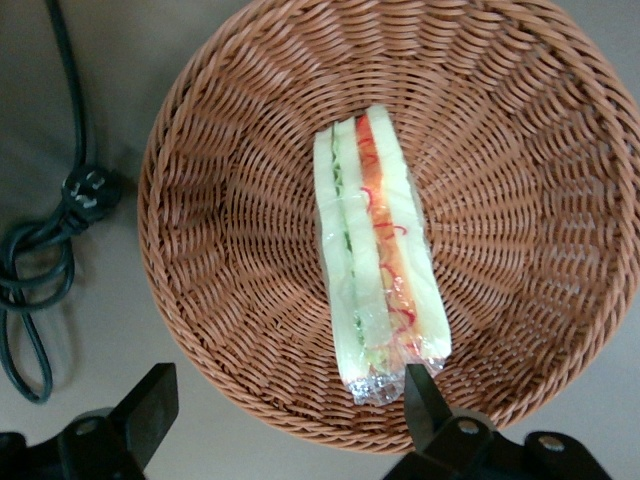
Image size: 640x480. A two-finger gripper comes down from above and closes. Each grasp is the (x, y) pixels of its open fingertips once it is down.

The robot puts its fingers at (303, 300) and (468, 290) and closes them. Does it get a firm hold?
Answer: Yes

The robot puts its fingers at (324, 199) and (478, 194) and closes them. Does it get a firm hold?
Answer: No

